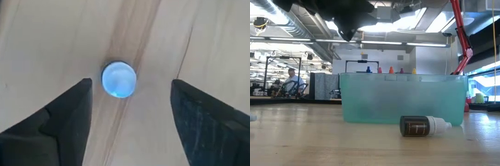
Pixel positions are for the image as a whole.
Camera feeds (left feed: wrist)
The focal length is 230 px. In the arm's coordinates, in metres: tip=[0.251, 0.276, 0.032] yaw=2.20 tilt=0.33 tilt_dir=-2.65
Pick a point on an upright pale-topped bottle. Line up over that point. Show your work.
Upright pale-topped bottle: at (118, 78)
Where the gripper would land: (132, 92)
Offset right in the picture ≈ -0.007 m
Offset up in the picture ≈ 0.008 m
Picture right, in the arm's axes = (cos(yaw), sin(yaw)) = (cos(2.20), sin(2.20)) = (-0.589, 0.808)
Picture up, in the arm's axes = (-sin(yaw), cos(yaw)) = (-0.808, -0.589)
Move = offset right · picture right + offset up · picture up = -0.007 · (-0.589, 0.808) + 0.008 · (-0.808, -0.589) = (-0.002, -0.010) m
New position = tip + move = (0.251, 0.276) + (-0.002, -0.010) = (0.249, 0.266) m
Length of the move = √((-0.002)² + (-0.010)²) = 0.010 m
Lined up to begin with (within 0.02 m)? 0.010 < 0.02, so yes
